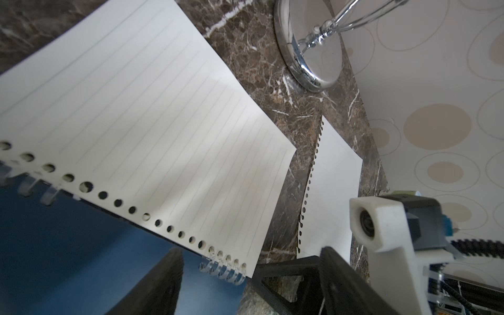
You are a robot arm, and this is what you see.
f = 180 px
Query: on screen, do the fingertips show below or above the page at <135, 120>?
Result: below
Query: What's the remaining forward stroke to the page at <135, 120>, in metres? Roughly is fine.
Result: 0.06
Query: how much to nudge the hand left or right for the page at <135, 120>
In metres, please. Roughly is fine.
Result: left 0.08
